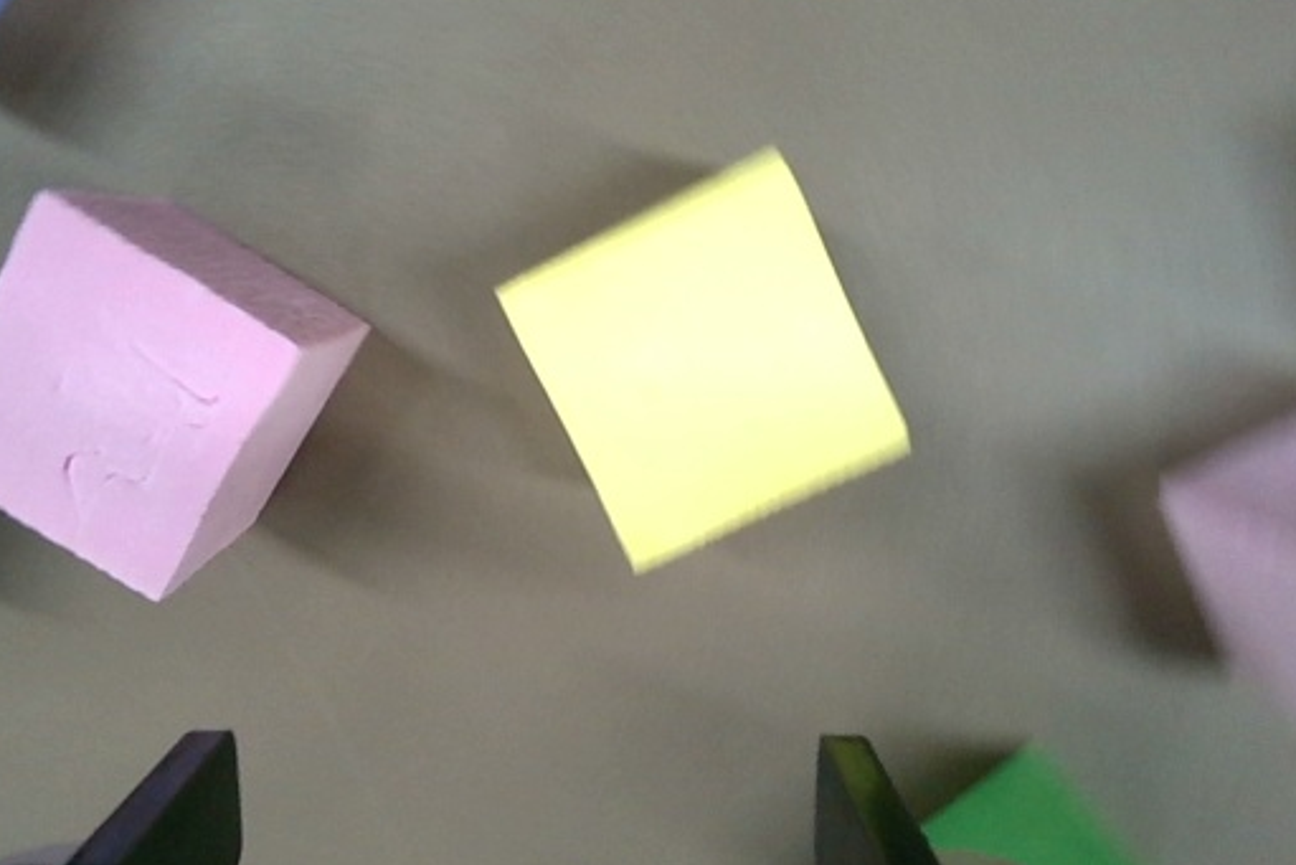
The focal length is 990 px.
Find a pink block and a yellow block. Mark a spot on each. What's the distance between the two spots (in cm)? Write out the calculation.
Pink block: pixel (143, 371), depth ≈ 19.4 cm
Yellow block: pixel (696, 346), depth ≈ 18.6 cm
Gap across the image ≈ 10.8 cm
Depth gap = 19.4 − 18.6 = 0.8 cm
Distance = √(gap across the image² + depth gap²) = √(10.8² + 0.8²) = 10.8 cm
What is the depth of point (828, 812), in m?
0.14
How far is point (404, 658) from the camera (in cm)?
26.7
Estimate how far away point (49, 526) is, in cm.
20.0
